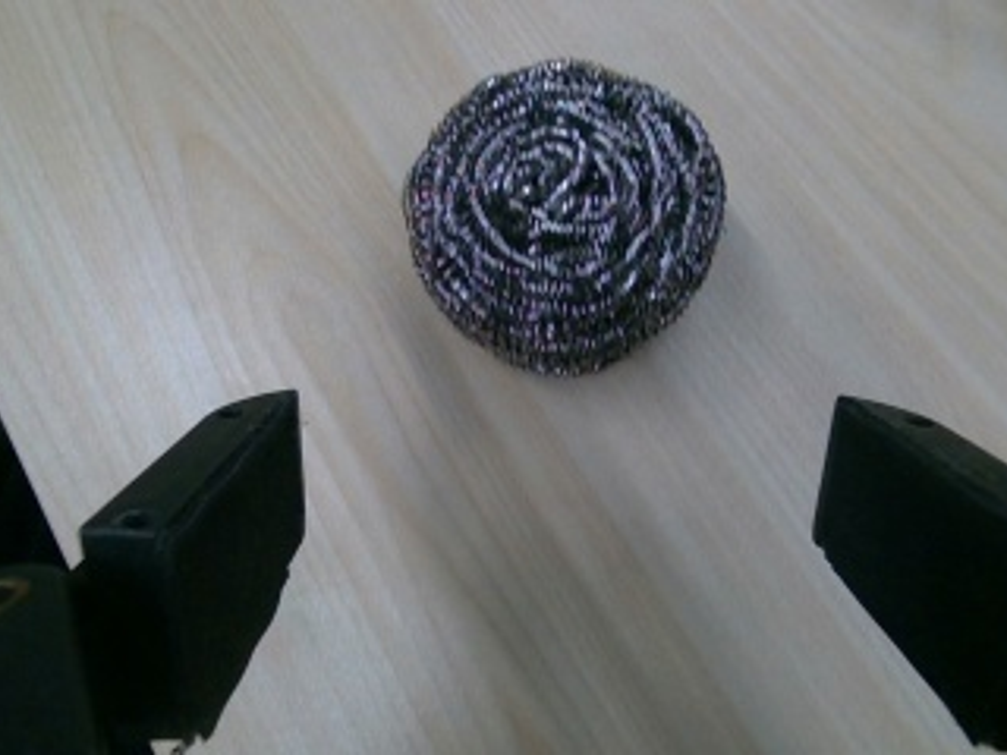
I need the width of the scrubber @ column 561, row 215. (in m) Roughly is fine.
Looks like 0.06 meters.
